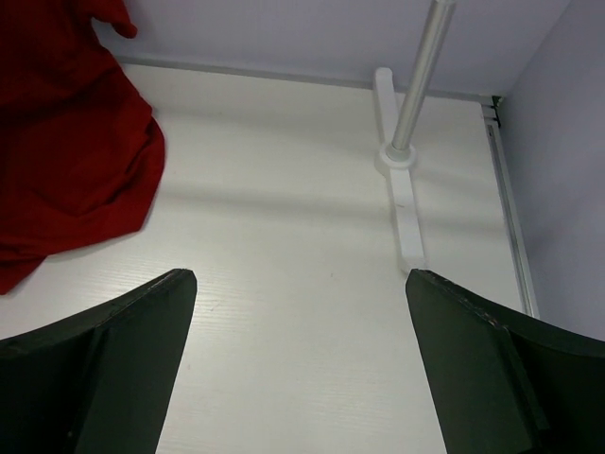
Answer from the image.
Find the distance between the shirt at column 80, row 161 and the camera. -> Around 53.1 centimetres.
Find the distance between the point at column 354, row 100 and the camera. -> Around 63.1 centimetres.
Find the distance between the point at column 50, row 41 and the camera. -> Around 51.3 centimetres.
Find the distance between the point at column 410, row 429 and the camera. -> Around 39.8 centimetres.
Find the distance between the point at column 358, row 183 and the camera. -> Around 55.0 centimetres.
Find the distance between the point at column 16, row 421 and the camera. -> Around 6.1 centimetres.
